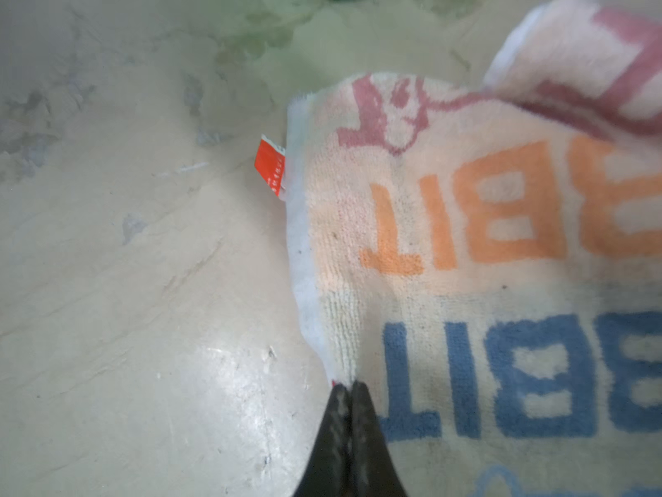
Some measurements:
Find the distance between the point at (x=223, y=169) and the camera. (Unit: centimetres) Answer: ~17.6 centimetres
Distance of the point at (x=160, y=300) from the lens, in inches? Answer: ~6.3 inches
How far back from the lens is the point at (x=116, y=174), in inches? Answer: ~7.6 inches
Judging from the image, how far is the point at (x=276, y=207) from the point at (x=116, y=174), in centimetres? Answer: ~11.7 centimetres
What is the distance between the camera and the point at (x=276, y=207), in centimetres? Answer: ~16.1 centimetres
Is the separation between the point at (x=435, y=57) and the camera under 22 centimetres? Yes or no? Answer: yes
